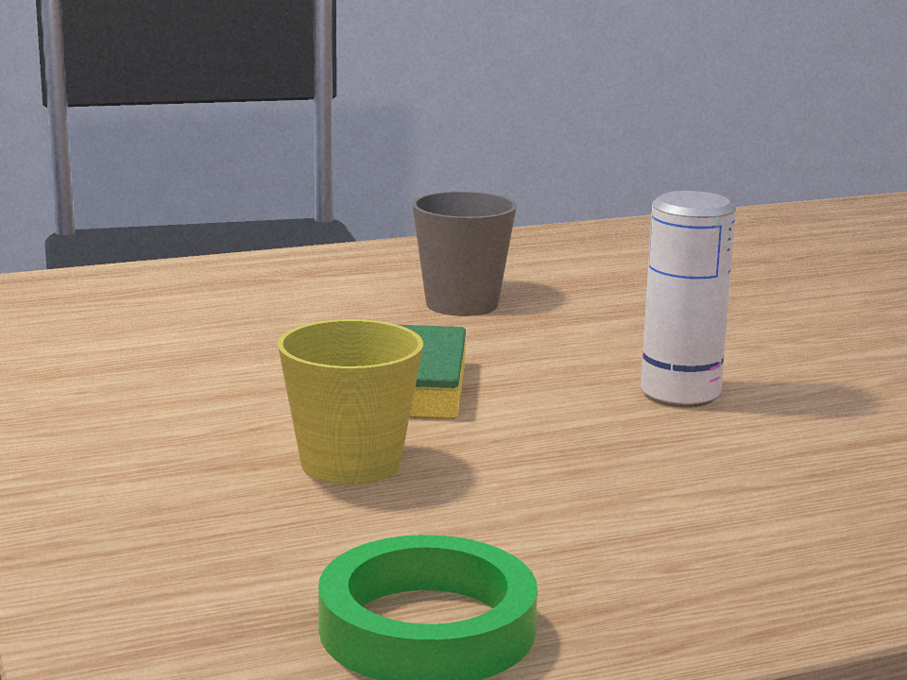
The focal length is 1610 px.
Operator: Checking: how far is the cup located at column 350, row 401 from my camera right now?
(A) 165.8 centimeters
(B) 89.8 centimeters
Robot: (B) 89.8 centimeters
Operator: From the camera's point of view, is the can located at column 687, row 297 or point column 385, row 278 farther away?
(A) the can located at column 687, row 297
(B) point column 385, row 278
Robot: (B) point column 385, row 278
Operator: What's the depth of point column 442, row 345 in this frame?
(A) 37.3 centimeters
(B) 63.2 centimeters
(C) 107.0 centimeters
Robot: (C) 107.0 centimeters
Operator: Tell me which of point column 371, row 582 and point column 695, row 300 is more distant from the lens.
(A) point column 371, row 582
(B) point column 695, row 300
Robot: (B) point column 695, row 300
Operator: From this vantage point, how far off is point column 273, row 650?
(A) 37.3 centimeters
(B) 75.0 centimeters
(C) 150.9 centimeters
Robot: (B) 75.0 centimeters
